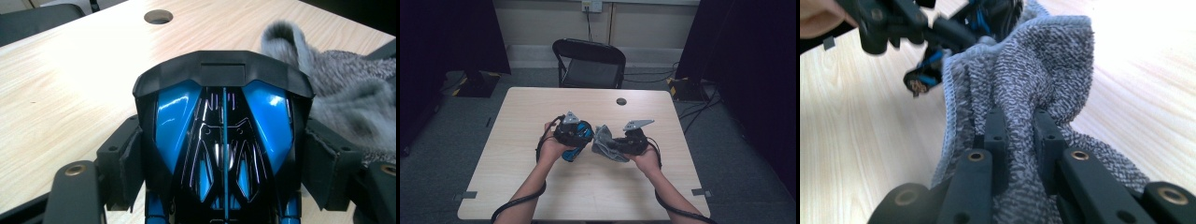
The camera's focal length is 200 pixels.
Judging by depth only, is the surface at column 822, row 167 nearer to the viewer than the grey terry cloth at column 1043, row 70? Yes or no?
No.
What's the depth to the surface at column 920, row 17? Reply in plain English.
122 millimeters.
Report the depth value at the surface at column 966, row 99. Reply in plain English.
It's about 102 millimeters away.
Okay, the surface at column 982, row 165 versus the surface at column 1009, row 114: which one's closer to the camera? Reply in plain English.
The surface at column 982, row 165 is nearer.
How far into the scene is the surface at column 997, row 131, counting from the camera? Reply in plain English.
Looks like 78 millimeters.
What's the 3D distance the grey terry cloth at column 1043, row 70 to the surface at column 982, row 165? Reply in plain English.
Roughly 68 millimeters.
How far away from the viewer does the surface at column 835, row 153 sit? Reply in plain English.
244 millimeters or so.
